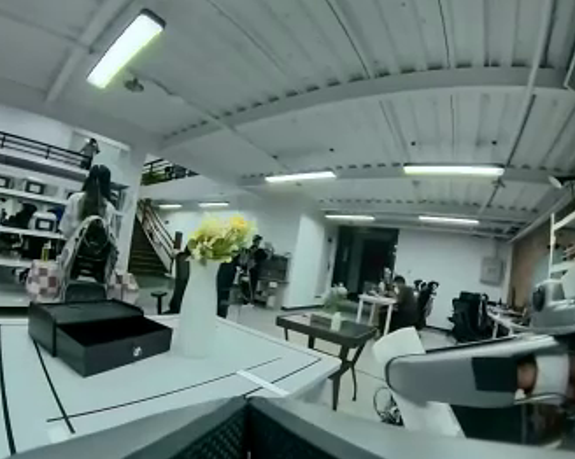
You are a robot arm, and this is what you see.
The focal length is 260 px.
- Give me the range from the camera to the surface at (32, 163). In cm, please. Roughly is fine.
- From the viewpoint of this photo, the surface at (32, 163) is 227 cm away.
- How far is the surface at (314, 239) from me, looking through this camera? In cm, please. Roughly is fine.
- The distance between the lens and the surface at (314, 239) is 517 cm.
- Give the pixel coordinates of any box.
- (102, 335)
